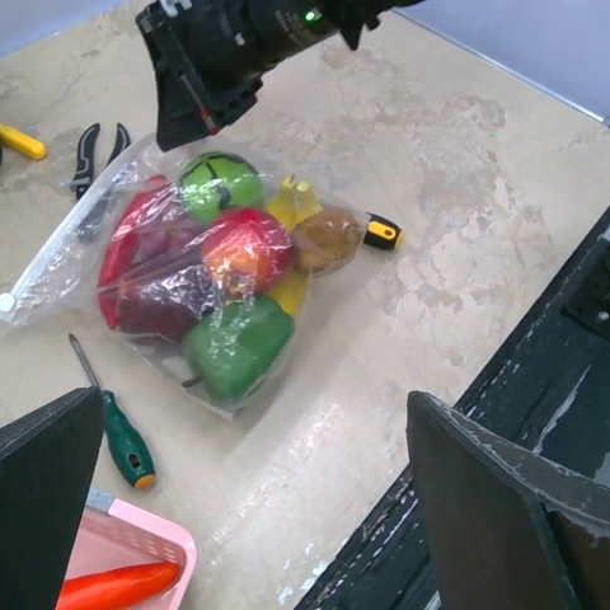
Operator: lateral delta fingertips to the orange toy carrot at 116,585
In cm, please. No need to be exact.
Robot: 10 cm to the left.
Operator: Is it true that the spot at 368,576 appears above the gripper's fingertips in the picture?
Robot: No.
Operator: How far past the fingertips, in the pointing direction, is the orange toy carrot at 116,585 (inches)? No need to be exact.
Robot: 1 in.
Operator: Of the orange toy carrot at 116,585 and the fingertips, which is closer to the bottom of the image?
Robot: The orange toy carrot at 116,585.
